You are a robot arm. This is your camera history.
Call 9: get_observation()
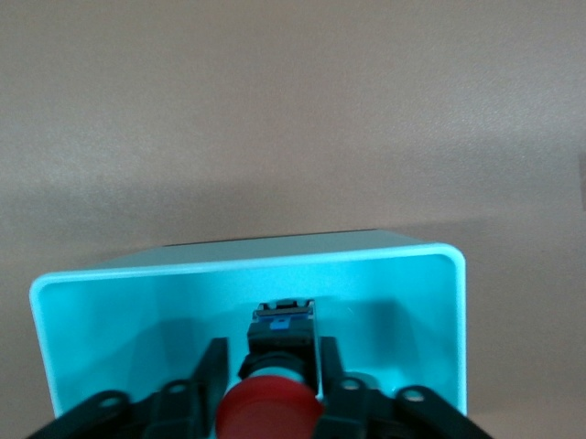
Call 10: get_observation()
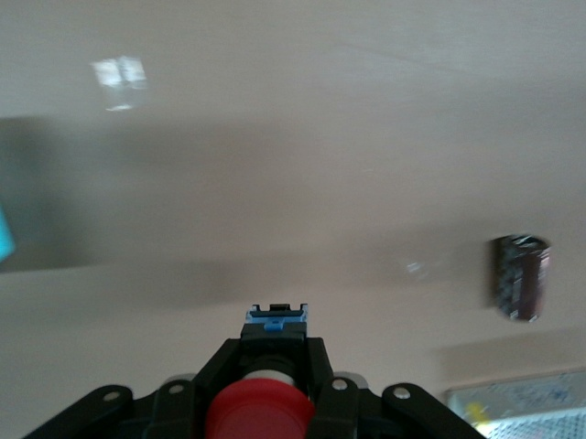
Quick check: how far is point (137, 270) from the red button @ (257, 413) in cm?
20.5 centimetres

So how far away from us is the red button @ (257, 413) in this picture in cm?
10.4 centimetres

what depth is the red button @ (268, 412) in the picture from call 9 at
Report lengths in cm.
11.2 centimetres

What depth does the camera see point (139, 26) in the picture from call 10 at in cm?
22.1 centimetres

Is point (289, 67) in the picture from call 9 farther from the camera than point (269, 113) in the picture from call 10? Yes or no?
No

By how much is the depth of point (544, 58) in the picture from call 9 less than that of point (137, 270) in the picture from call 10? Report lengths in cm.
10.3 centimetres

